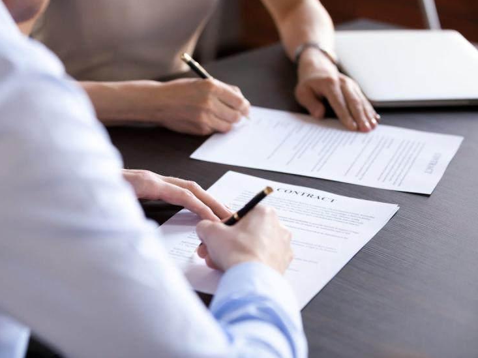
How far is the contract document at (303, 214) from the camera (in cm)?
99.4
